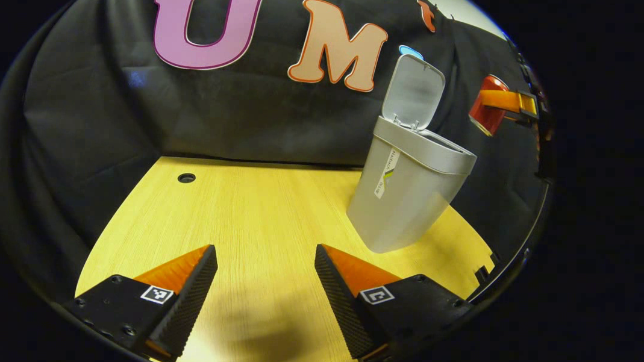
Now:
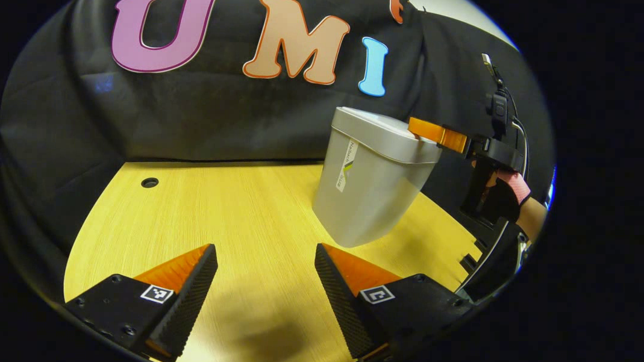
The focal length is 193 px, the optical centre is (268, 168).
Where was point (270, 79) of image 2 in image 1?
[313, 83]
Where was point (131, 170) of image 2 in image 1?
[167, 164]
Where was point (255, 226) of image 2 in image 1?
[291, 228]
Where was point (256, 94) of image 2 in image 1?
[299, 98]
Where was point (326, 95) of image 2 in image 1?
[364, 102]
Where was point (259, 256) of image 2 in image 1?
[295, 257]
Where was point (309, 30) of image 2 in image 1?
[350, 37]
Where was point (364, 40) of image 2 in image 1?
[401, 48]
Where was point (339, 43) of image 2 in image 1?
[378, 51]
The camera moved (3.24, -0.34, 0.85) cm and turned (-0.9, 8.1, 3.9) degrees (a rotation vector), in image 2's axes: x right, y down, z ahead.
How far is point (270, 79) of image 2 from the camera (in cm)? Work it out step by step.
Same point in image 1: (313, 83)
Lens distortion: too large to triangulate
Estimated depth ≈ 47.0 cm
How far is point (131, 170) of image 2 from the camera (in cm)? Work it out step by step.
Same point in image 1: (167, 164)
Lens distortion: too large to triangulate
Estimated depth ≈ 52.2 cm
